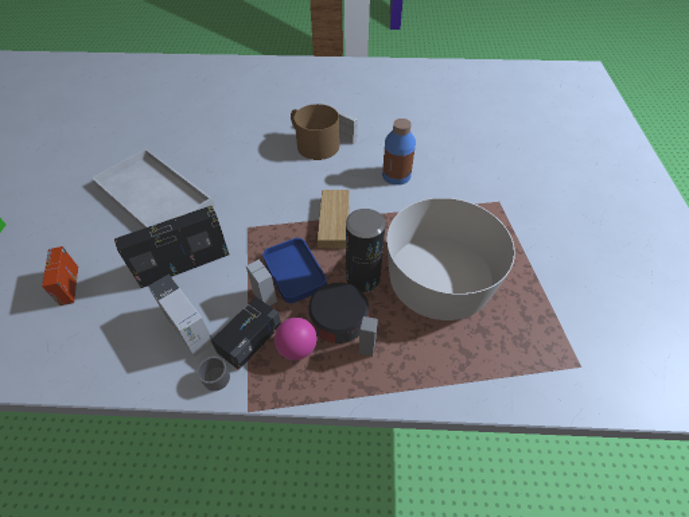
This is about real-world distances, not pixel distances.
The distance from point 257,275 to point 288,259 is 11 cm.
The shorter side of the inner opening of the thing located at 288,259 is 7 cm.
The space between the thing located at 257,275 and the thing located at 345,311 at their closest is 5 cm.
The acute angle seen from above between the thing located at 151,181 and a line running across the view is 42 degrees.
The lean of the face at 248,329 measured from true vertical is 89 degrees.
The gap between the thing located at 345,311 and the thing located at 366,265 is 1 cm.
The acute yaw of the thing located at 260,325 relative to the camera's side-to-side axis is 53 degrees.
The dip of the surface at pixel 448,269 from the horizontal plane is 0 degrees.
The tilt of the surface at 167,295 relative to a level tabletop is 1 degree.
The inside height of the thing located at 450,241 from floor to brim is 8 cm.
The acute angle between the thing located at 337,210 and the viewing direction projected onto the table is 2 degrees.
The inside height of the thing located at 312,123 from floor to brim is 6 cm.
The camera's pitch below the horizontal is 52 degrees.
